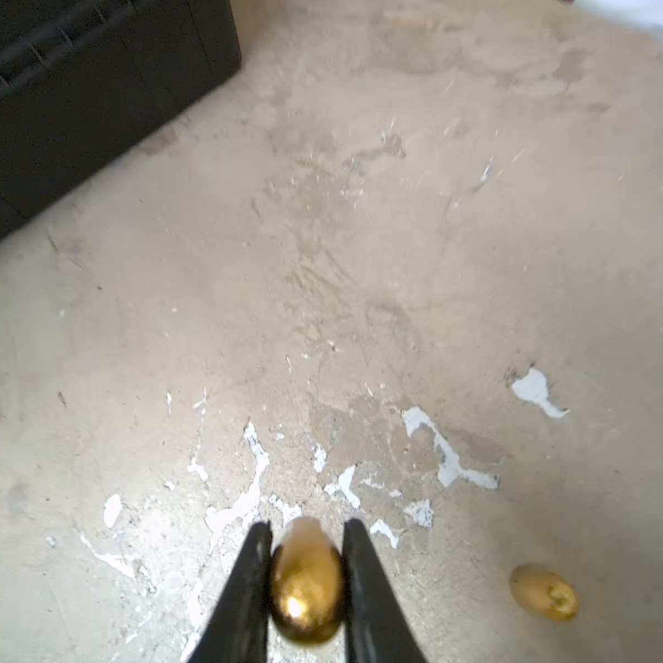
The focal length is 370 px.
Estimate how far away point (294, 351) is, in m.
0.27
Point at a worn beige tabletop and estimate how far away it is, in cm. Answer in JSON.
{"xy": [405, 258], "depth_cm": 28.1}
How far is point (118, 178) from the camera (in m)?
0.38
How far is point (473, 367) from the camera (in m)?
0.24
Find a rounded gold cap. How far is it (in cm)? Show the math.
Position in the image: (305, 586)
Edges: (271, 580), (343, 580)
Span in the image = 343 − 271 = 72 px
Real span ≈ 1.5 cm
Depth = focal length × real span / span in the image = 370 × 1.5 / 72 = 7.7 cm
